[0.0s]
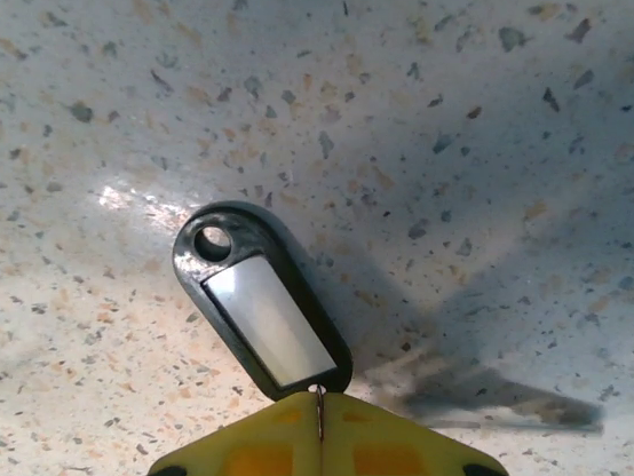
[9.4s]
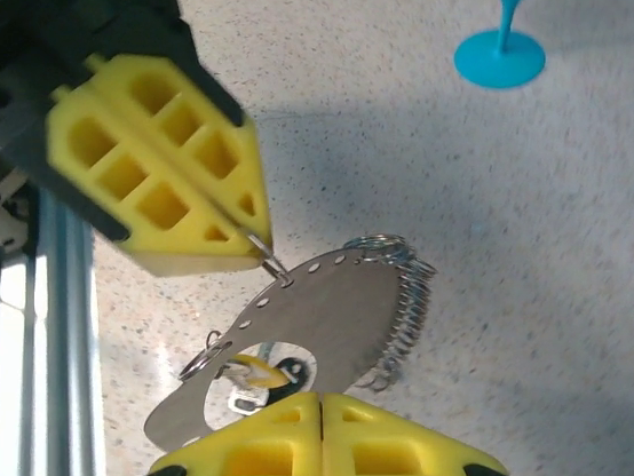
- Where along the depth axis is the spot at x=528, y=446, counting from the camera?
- 0.243 metres
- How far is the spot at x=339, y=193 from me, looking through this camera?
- 0.348 metres
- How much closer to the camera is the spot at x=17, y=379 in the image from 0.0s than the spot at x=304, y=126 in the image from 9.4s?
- 0.282 metres
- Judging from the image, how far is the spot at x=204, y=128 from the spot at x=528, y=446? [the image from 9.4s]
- 0.240 metres
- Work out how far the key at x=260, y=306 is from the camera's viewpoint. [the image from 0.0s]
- 0.090 metres
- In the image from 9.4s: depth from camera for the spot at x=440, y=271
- 0.303 metres
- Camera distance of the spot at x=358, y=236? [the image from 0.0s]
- 0.084 metres
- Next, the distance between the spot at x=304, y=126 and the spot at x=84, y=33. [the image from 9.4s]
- 0.287 metres
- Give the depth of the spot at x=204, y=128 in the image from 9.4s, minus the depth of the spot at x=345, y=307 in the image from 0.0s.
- 0.027 metres
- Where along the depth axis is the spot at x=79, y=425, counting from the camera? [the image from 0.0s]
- 0.112 metres
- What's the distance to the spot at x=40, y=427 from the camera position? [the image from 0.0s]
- 0.114 metres
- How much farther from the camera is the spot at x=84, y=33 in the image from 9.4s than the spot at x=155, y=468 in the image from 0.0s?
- 0.046 metres
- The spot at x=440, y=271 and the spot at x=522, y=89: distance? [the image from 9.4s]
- 0.182 metres
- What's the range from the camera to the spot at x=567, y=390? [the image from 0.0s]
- 0.099 metres
